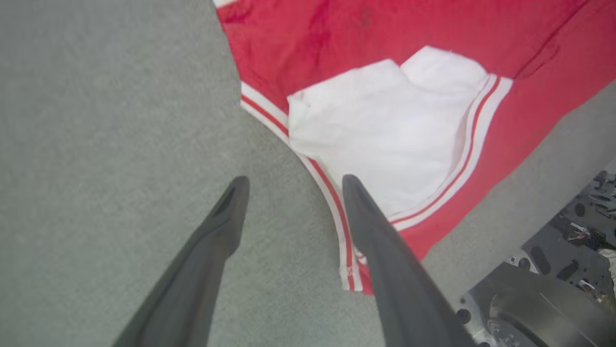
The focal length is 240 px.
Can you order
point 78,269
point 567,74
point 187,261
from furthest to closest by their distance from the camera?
point 567,74 → point 78,269 → point 187,261

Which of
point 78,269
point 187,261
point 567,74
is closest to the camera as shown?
point 187,261

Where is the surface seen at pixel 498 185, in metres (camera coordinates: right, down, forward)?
(0.159, 0.017, 0.192)

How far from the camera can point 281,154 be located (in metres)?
0.168

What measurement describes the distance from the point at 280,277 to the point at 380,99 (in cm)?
14.1

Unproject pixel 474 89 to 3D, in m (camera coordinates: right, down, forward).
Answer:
(0.117, -0.053, 0.163)

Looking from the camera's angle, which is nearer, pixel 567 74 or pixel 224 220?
pixel 224 220

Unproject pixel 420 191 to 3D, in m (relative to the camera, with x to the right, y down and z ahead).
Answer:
(0.077, 0.018, 0.160)

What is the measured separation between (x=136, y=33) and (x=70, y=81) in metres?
0.060

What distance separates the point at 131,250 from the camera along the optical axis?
157 mm

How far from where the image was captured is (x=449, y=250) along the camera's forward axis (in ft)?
0.612

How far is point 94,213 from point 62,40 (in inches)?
5.22

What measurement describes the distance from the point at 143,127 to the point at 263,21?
11.1 cm

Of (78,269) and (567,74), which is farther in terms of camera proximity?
(567,74)

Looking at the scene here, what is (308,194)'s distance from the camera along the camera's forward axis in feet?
0.555

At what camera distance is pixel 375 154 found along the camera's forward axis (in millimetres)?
162

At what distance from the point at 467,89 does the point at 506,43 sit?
0.070 metres

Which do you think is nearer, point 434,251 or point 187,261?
point 187,261

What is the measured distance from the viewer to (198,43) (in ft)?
0.548

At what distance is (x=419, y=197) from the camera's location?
16.0cm

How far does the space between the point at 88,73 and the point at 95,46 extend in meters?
0.021

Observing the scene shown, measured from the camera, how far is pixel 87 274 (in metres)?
0.155

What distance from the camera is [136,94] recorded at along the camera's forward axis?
0.534ft
